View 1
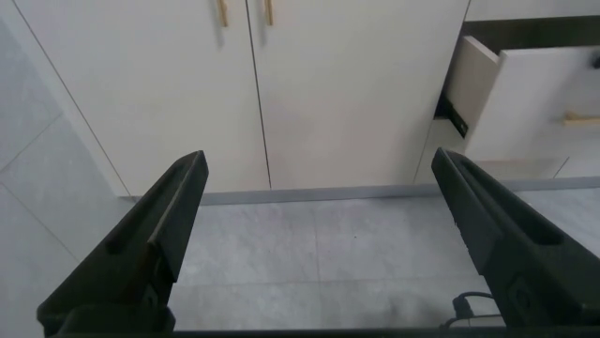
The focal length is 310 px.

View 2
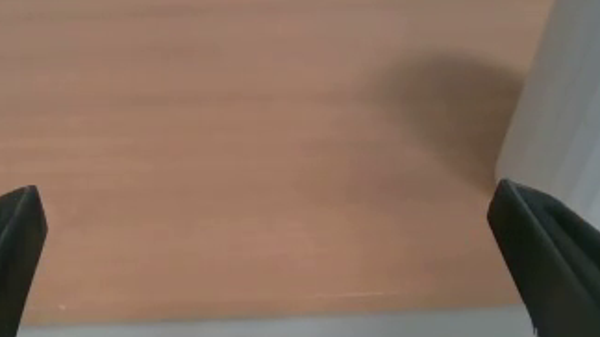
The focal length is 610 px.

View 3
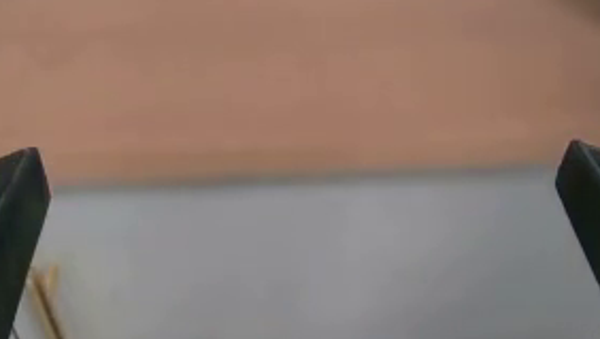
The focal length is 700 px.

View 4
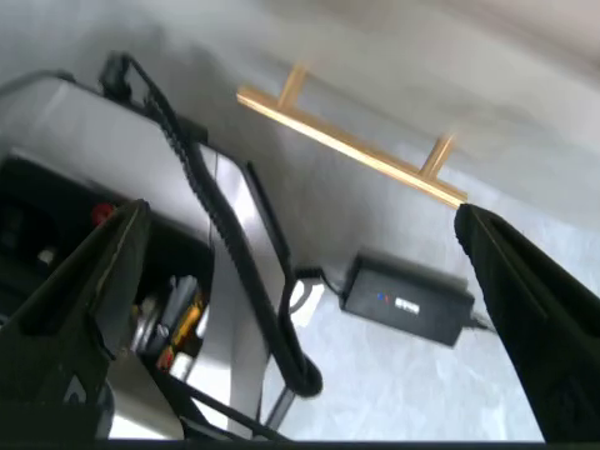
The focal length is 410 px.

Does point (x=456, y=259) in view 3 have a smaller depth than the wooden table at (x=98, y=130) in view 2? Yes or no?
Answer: yes
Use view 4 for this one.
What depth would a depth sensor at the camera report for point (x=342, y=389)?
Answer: 83.4 centimetres
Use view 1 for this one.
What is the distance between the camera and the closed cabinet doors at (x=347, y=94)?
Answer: 69.0 centimetres
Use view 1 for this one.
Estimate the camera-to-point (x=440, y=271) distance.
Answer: 80.9 centimetres
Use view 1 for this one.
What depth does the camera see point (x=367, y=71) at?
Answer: 65.2 centimetres
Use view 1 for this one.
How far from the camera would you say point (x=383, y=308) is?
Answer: 74.2 centimetres
